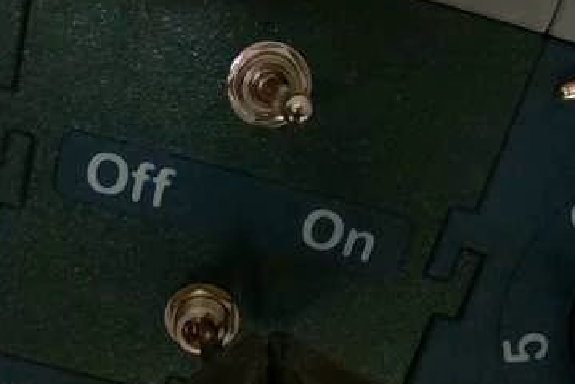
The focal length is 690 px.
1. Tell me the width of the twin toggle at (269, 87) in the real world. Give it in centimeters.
1.7
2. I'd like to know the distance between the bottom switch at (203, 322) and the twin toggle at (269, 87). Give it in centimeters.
5.3
